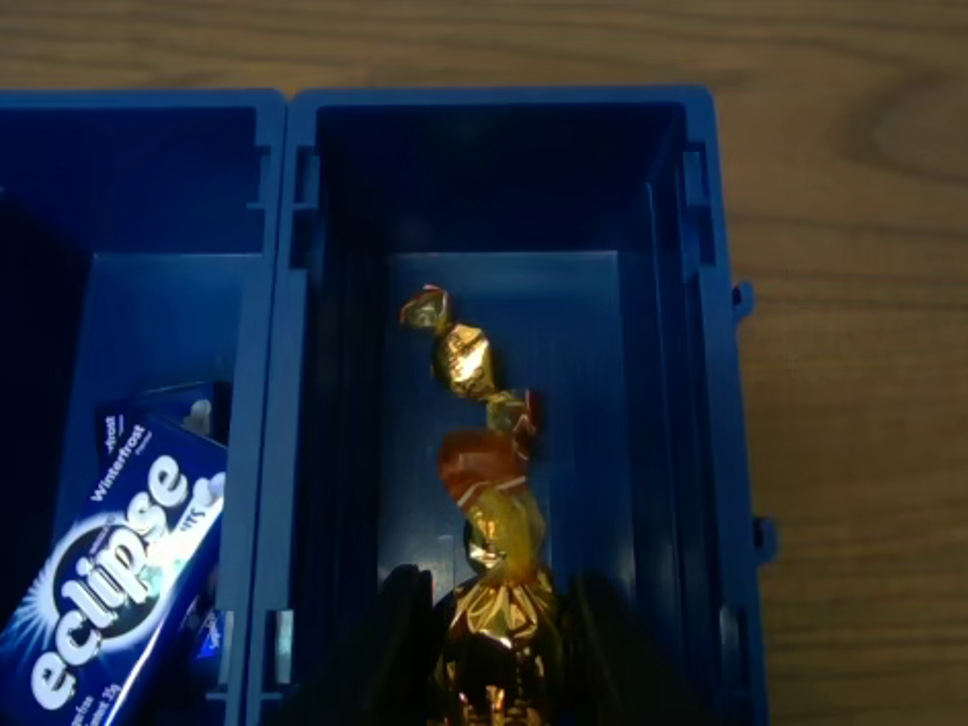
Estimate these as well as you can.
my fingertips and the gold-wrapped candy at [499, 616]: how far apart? 1.6cm.
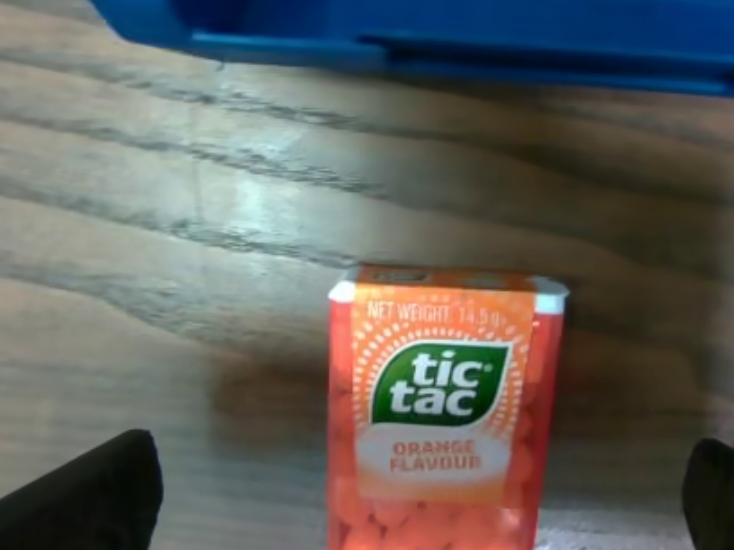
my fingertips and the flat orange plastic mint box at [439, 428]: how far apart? 0.9cm.
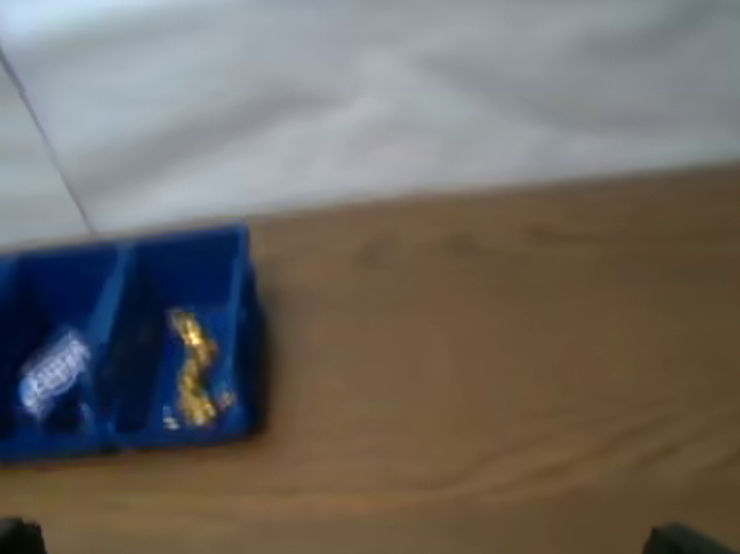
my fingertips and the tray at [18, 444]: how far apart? 41.2cm.
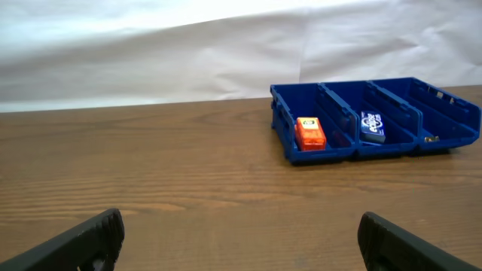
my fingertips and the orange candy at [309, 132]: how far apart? 31.6cm.
